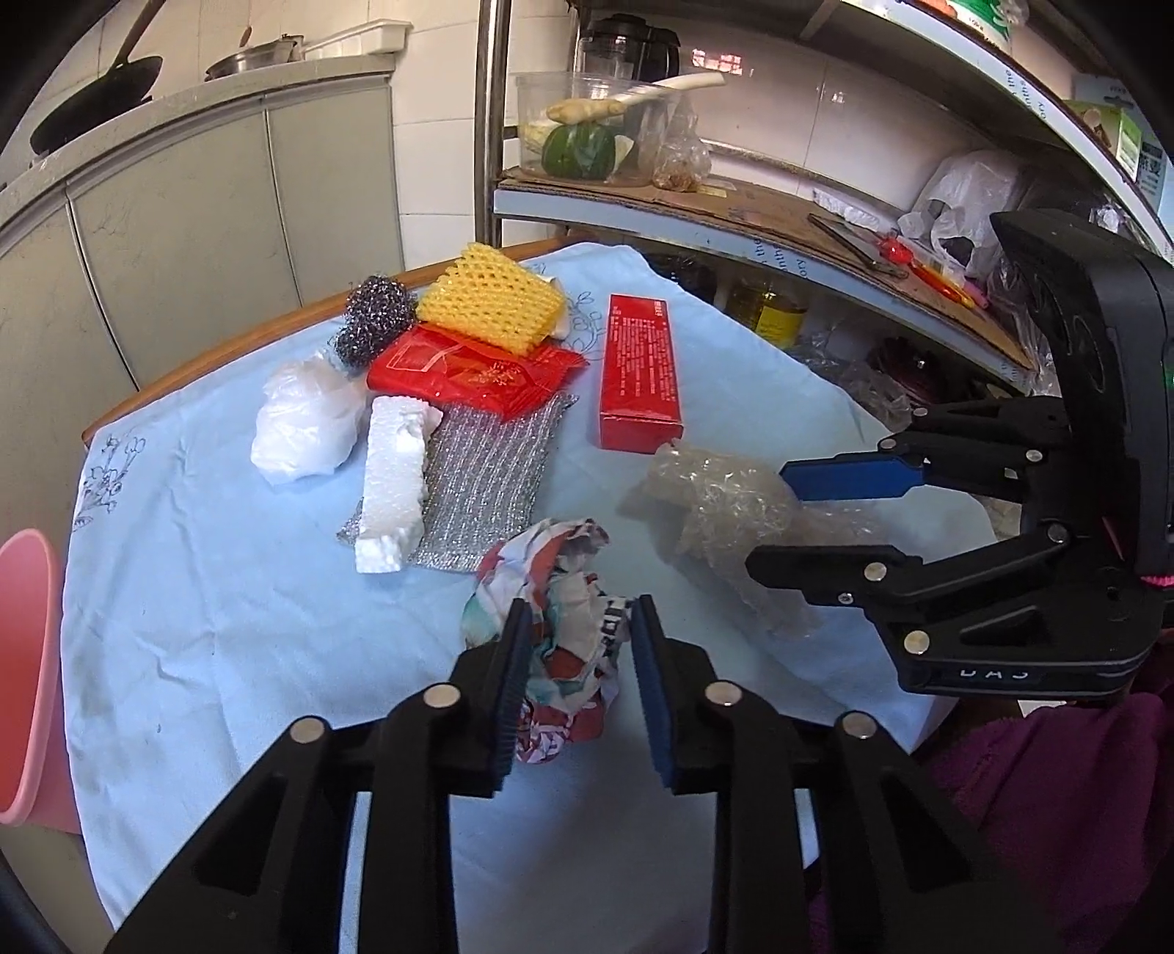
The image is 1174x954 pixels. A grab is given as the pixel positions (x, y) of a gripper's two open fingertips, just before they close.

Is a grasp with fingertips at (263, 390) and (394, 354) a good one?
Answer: No

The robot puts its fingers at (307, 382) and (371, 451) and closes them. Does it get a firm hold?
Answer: Yes

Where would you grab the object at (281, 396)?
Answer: [[246, 438], [391, 404]]

